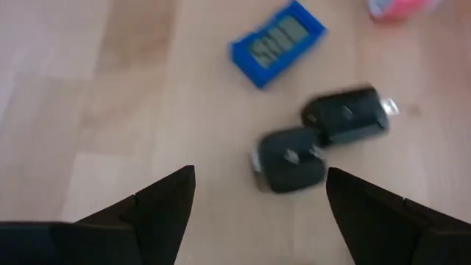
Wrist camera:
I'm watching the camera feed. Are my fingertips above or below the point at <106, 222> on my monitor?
above
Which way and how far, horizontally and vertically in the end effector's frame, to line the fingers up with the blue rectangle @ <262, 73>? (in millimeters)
6 right / 40 up
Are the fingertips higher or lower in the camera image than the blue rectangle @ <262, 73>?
lower
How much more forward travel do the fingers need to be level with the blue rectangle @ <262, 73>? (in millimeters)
64
